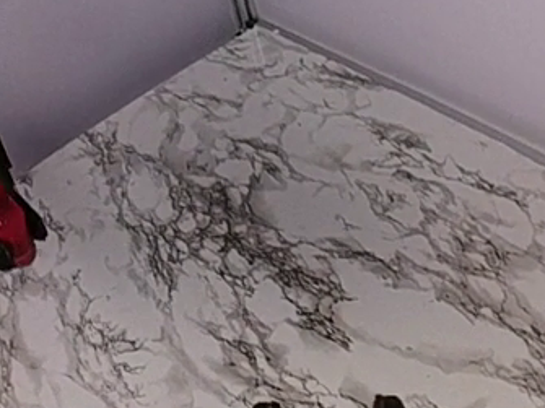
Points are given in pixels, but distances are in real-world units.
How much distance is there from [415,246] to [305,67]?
0.376 m

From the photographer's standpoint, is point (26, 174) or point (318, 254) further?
point (26, 174)

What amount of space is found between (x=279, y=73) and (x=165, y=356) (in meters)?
0.471

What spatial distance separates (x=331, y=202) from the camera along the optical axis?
647 millimetres

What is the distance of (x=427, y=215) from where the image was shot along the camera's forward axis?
0.604 m

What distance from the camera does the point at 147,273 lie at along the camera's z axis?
0.631 meters

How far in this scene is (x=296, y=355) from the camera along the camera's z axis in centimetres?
52.8

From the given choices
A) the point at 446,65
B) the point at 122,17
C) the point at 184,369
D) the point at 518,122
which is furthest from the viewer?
the point at 122,17

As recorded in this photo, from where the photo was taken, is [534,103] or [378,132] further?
[378,132]

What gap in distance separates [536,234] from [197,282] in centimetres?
36.9

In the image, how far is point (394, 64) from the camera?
78.2 centimetres

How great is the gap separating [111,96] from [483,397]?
74.6 cm

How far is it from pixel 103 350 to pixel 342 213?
0.305 metres

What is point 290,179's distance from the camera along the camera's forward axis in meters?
0.684

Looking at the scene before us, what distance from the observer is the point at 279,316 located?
561 millimetres

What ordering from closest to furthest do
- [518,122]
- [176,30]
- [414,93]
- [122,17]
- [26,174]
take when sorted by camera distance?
[518,122]
[414,93]
[26,174]
[122,17]
[176,30]

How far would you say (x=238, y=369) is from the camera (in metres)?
0.530

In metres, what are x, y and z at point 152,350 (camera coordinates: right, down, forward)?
(-0.125, 0.152, 0.562)

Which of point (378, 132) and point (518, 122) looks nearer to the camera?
point (518, 122)

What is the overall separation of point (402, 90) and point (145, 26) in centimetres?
44.7

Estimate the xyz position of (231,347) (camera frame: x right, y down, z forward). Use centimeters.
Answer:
(-4.1, 14.3, 54.8)

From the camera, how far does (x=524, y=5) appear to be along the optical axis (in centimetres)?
53.7

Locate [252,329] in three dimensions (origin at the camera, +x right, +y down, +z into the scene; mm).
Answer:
(-20, 126, 558)
